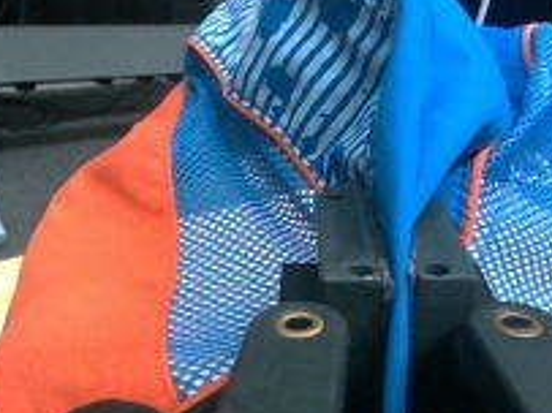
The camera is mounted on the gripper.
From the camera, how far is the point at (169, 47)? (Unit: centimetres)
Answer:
180.3
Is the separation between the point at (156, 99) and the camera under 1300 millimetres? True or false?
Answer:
false
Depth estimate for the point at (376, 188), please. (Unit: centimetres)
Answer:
9.7
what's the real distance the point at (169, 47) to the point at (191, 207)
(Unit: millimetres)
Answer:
1757
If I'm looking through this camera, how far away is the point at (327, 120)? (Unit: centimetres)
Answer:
13.4
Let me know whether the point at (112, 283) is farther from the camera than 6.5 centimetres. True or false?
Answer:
true
